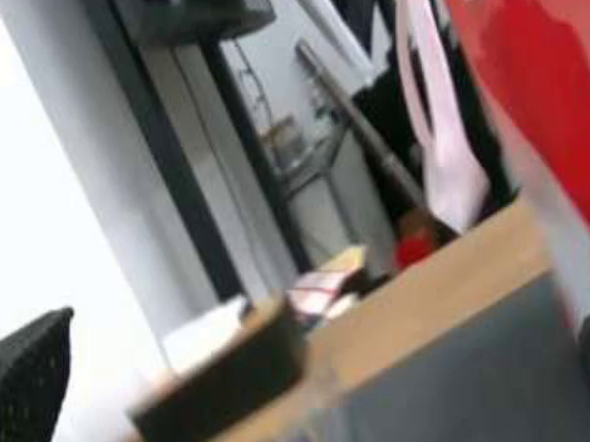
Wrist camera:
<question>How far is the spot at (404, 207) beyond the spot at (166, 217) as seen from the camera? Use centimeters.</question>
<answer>172.3</answer>
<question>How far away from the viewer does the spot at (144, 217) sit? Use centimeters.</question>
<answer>104.6</answer>
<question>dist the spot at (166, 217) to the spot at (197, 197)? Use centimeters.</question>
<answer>9.9</answer>
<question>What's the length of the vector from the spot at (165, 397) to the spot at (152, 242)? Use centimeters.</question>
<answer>31.3</answer>
